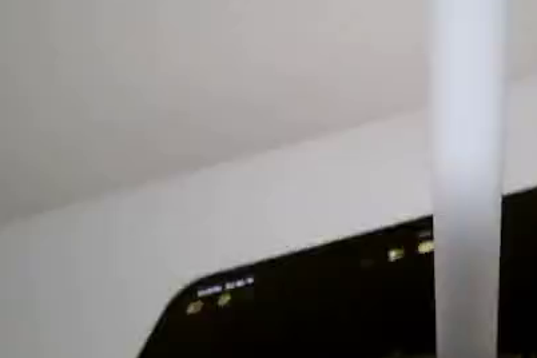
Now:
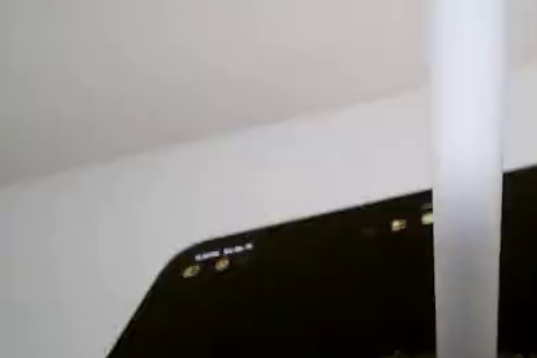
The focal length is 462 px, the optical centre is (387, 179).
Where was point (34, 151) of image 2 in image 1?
[36, 187]
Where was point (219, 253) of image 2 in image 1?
[221, 287]
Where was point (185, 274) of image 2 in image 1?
[188, 310]
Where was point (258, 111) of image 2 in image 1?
[256, 140]
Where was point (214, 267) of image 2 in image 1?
[216, 303]
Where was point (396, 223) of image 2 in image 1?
[393, 253]
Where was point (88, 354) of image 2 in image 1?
out of view
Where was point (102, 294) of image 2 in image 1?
[107, 332]
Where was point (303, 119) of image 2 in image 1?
[301, 146]
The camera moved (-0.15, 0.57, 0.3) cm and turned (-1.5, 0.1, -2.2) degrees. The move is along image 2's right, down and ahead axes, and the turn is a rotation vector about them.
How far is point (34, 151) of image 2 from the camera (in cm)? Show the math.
Match in image 1: (36, 187)
Lens distortion: small
Corrected for the turn = (36, 187) rotated by (1.5, -0.1, 2.2) degrees = (35, 161)
Shift in y = 161 − 151 = 10 px
Pixels from centre = 161 − 179 = -18 px
Depth = (focal length × move down − pixels from centre × move ahead) / shift = (462 × 0.57 − (-18) × 0.3) / 10 = (263.34 − (-5.4)) / 10 = 268.74 / 10 = 26.9 cm
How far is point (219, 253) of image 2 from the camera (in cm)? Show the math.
Match in image 1: (221, 287)
Lens distortion: small
Corrected for the turn = (221, 287) rotated by (1.5, -0.1, 2.2) degrees = (217, 268)
Shift in y = 268 − 253 = 15 px
Pixels from centre = 268 − 179 = 89 px
Depth = (focal length × move down − pixels from centre × move ahead) / shift = (462 × 0.57 − 89 × 0.3) / 15 = (263.34 − 26.7) / 15 = 236.64 / 15 = 15.8 cm
